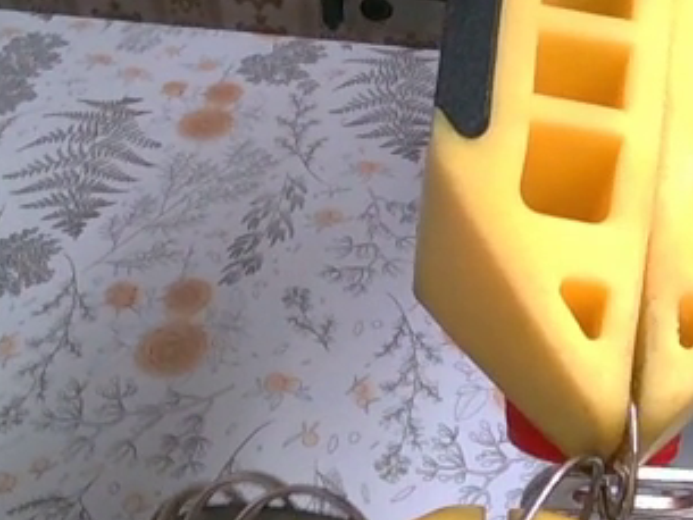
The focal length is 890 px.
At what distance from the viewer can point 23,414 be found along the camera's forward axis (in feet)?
1.624

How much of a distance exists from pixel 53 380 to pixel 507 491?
0.253 meters

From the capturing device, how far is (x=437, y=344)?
0.512 m

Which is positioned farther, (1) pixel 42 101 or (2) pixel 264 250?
(1) pixel 42 101

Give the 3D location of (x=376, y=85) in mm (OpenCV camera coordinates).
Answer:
(25, -140, 708)

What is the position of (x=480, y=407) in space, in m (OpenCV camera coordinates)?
(0.073, 0.080, 0.478)

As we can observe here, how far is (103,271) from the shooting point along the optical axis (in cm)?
56.9

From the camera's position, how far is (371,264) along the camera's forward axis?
56.3 centimetres

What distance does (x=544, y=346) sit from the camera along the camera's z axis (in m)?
0.091

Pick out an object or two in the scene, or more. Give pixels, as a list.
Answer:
- red key (523, 434)

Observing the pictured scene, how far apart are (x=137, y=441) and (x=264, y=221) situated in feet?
0.576

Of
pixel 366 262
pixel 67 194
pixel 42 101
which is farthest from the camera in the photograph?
pixel 42 101

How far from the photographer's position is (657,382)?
0.088 m

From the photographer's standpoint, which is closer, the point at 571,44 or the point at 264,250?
the point at 571,44

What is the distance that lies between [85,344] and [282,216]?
0.147 meters

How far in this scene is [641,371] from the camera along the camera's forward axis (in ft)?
0.293

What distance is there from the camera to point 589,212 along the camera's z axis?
101 millimetres

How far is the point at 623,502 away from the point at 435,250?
3.5 cm
